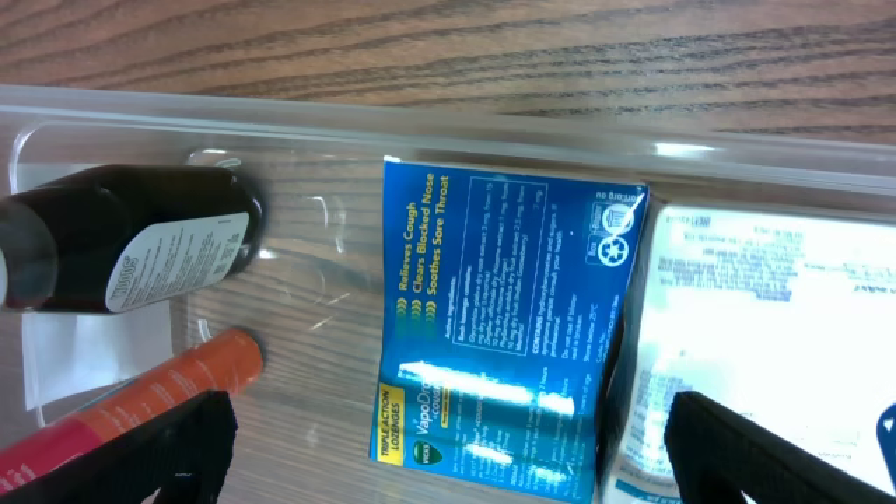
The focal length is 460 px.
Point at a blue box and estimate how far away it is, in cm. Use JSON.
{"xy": [511, 245], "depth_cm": 13.9}
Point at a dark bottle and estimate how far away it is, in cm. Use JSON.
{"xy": [126, 235], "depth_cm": 13.8}
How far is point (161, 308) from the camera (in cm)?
22.2
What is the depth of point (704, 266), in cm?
11.8
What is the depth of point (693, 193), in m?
0.158
